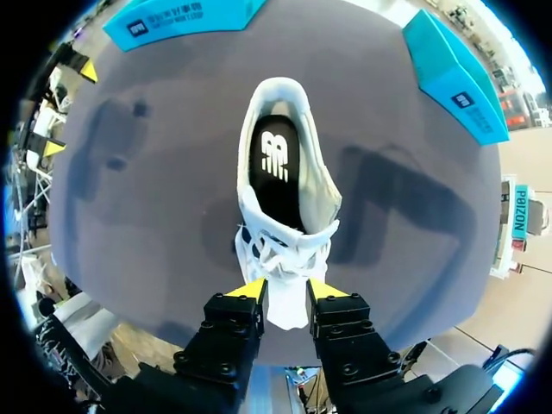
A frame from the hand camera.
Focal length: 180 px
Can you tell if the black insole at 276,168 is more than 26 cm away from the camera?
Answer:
no
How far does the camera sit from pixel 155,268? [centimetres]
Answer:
Estimated at 22.8 cm.
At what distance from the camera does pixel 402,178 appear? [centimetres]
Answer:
Somewhere near 26.8 cm.
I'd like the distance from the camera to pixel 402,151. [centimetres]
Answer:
Maybe 26.6 cm.
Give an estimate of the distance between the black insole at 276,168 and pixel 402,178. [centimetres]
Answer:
Somewhere around 22.3 cm.
